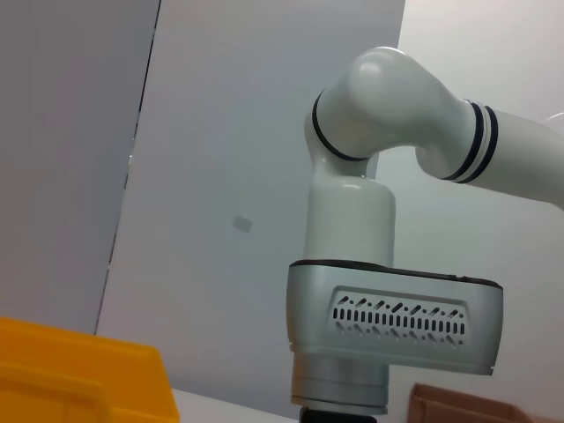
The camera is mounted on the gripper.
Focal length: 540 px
Q1. What's the camera's distance to the surface at <61, 253>? A rough figure will do. Tell me briefly.
A1. The camera is 742 millimetres from the surface at <61, 253>.

Q2. Need to know the nearer one: the surface at <489, 397> or the surface at <164, 101>. Tell me briefly.
A2. The surface at <164, 101> is nearer.

Q3. Which is farther away in this picture, the surface at <421, 247> or the surface at <261, 405>? Tell me briefly.
A3. The surface at <421, 247>, by depth.

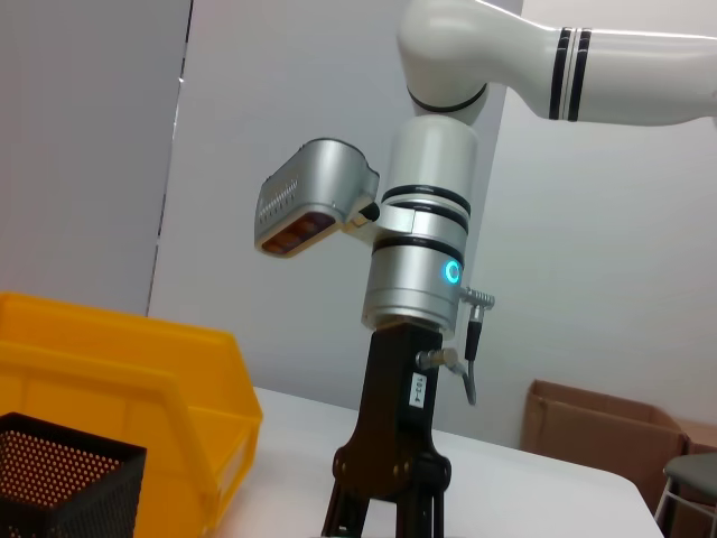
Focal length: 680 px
Q4. What's the camera's distance to the surface at <471, 420>? A rough figure will do. Tell me briefly.
A4. The camera is 2392 millimetres from the surface at <471, 420>.

Q5. Need to know the nearer one: the surface at <455, 500> or the surface at <62, 256>. Tell me briefly.
A5. The surface at <455, 500> is nearer.

Q6. Which is farther away in this picture, the surface at <148, 57> or the surface at <608, 314>? Tell me briefly.
A6. The surface at <608, 314>, by depth.

